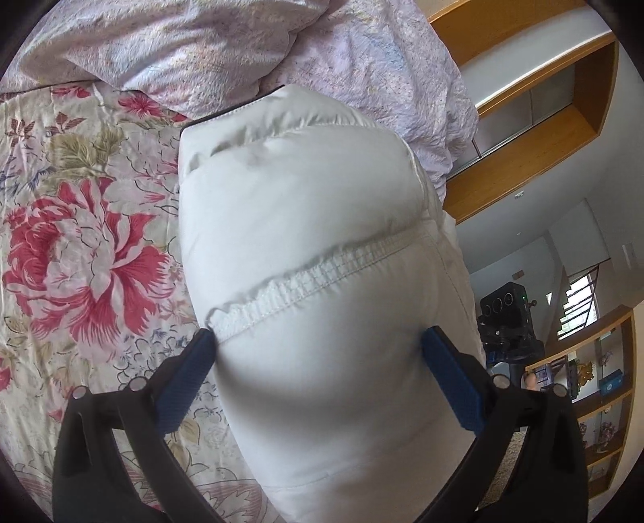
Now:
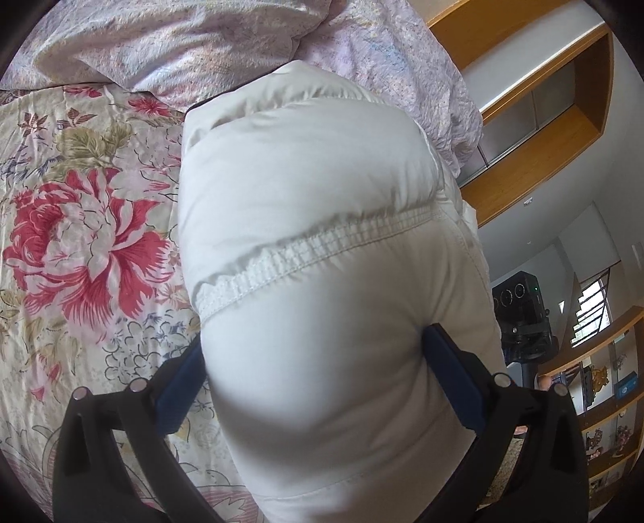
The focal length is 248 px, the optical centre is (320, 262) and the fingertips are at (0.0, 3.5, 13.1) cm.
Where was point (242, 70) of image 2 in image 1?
[236, 67]
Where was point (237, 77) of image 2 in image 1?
[231, 75]
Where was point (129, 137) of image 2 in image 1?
[121, 143]
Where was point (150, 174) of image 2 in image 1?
[145, 184]
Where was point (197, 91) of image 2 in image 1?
[189, 90]
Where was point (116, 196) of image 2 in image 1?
[112, 210]
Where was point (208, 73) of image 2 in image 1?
[201, 71]
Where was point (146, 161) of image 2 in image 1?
[140, 169]
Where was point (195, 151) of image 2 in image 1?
[195, 176]
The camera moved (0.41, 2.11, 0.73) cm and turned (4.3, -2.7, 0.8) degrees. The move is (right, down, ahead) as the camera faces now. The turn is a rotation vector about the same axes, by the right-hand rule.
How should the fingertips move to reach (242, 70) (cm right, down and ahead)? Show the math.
Same point in image 1: (236, 67)
Lens distortion: too large to triangulate
Estimated depth ≈ 18.9 cm
Right of the camera ≈ -8.1 cm
Down from the camera ≈ -19.9 cm
Offset = (right, down, depth) - fingertips = (-8.1, -19.9, 18.9) - (0.0, 3.5, 13.1) = (-8.1, -23.4, 5.8) cm
If I closed now, would that point be between the fingertips? no
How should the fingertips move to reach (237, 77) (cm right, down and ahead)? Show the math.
Same point in image 1: (231, 75)
Lens distortion: too large to triangulate
Estimated depth ≈ 19.0 cm
Right of the camera ≈ -8.6 cm
Down from the camera ≈ -19.0 cm
Offset = (right, down, depth) - fingertips = (-8.6, -19.0, 19.0) - (0.0, 3.5, 13.1) = (-8.6, -22.5, 5.9) cm
If I closed now, would that point be between the fingertips? no
